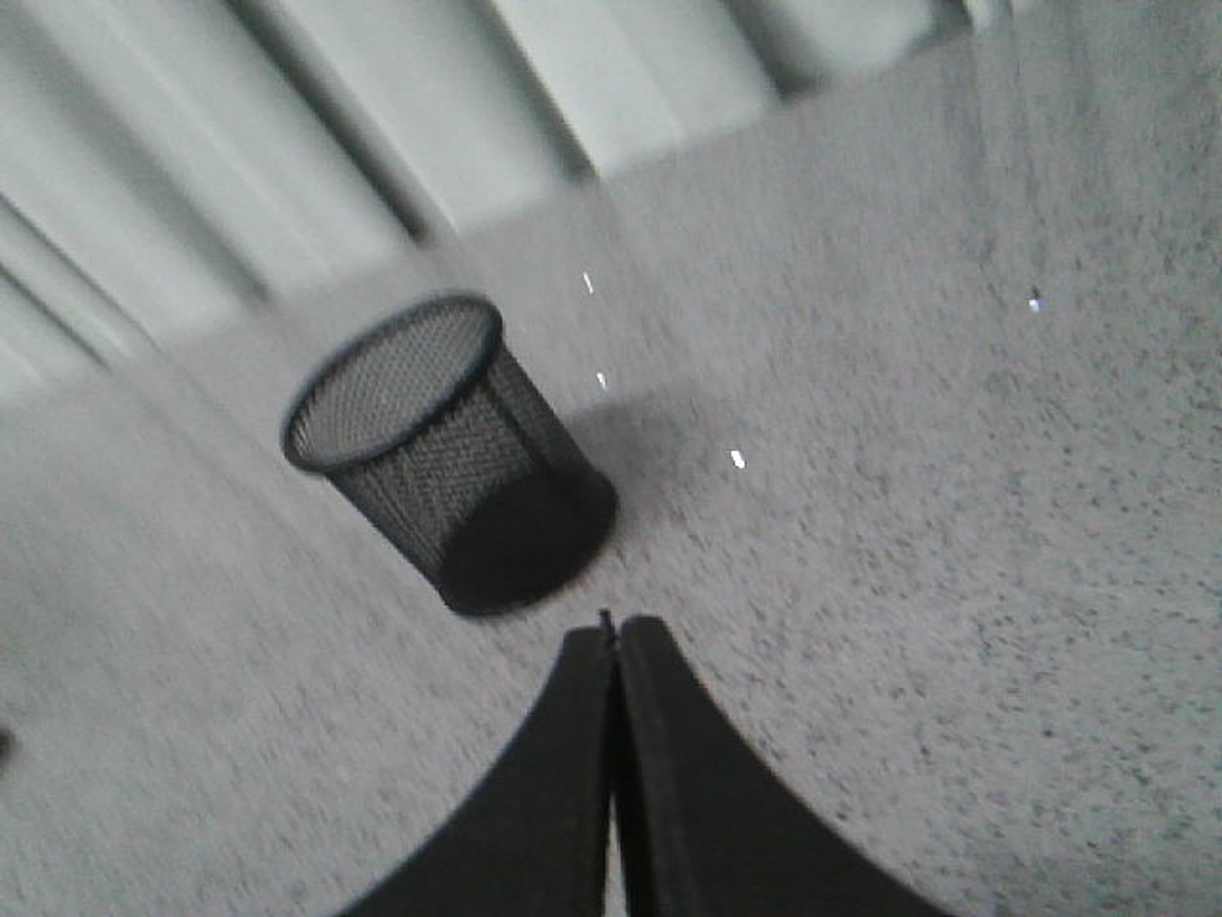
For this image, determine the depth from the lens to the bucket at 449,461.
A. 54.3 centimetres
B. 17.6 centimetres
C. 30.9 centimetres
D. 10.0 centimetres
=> C
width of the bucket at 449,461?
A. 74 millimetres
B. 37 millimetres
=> A
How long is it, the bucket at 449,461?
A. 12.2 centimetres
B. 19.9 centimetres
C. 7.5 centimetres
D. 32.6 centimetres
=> A
